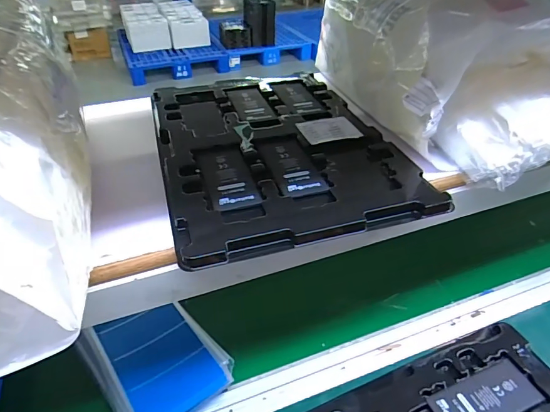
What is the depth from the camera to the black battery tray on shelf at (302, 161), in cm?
42.9
